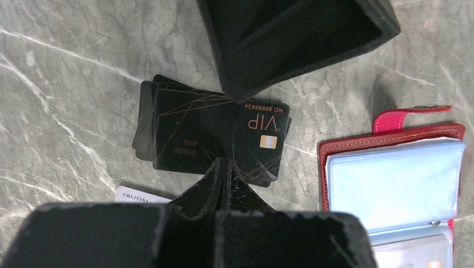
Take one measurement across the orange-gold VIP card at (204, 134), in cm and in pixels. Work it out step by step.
Actual span ≈ 8.5 cm
Opposite edges: (155, 128), (283, 144)
Span in pixels = √((283 - 155)² + (144 - 128)²) = 129 px
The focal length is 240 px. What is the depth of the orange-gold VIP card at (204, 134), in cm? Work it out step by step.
Distance from the camera = focal length · actual span / span in pixels = 240 · 8.5 / 129 = 15.8 cm
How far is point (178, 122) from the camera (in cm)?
15.7
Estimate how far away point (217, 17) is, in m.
0.088
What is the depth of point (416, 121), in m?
0.173
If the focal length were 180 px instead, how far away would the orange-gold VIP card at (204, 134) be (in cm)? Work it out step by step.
Distance from the camera = focal length · actual span / span in pixels = 180 · 8.5 / 129 = 11.9 cm
